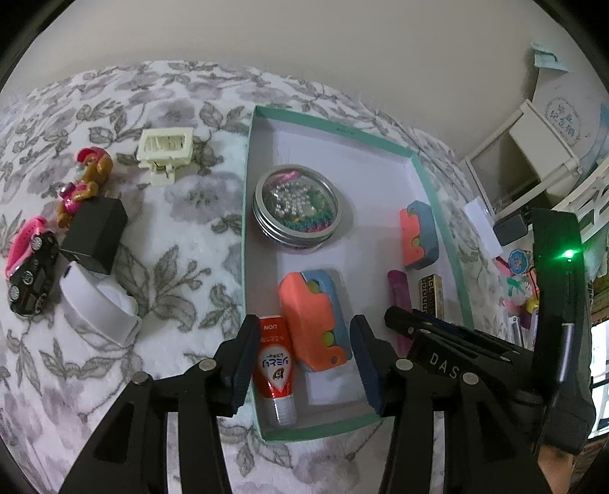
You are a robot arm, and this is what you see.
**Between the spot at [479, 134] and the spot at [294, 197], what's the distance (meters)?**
~0.587 m.

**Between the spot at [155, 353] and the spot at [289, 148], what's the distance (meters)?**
~0.231 m.

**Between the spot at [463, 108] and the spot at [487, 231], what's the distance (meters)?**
~0.304 m.

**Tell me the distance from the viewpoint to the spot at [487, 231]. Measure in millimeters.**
~324 mm.

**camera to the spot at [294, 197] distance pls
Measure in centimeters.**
~17.6 cm.

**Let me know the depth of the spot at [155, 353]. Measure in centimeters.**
~12.5 cm.

